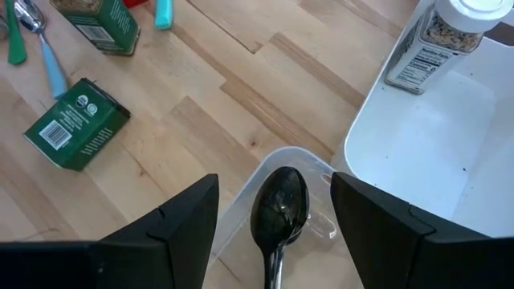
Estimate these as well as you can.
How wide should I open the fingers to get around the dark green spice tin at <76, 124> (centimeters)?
8.2 cm
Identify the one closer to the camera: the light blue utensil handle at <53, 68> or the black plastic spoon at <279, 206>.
The black plastic spoon
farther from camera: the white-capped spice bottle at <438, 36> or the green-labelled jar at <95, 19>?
The green-labelled jar
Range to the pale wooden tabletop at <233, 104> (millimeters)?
289 mm
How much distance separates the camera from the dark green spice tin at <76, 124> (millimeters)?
257 mm
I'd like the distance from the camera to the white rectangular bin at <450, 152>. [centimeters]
26.2 cm
